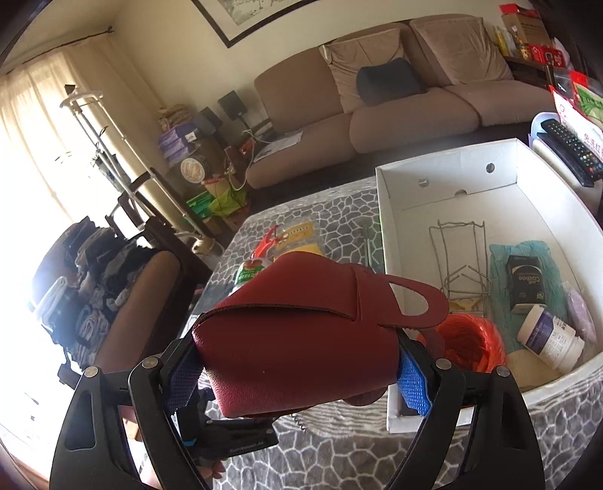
**Question:** Point to the white box, then give the depth in inches. It may not be in the frame, in which case answer skip.
**Answer:** column 433, row 189, 14 inches

**Question:** What's the z-distance of the spot at pixel column 183, row 194 from the camera? I need it in inches. A rough figure will do. Number only.
**Answer:** 72

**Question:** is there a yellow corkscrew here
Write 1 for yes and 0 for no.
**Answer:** 0

**Question:** what's the gap in depth from the red pouch at column 302, row 339 to the spot at pixel column 228, row 80
I need it in inches. A rough figure will do. Number only. It may not be in the frame, in which case answer skip.
**Answer:** 53

**Question:** Any idea how far the spot at pixel column 98, row 219 is from the spot at pixel column 171, row 380? I need it in inches. A rough figure will do. Number only.
**Answer:** 63

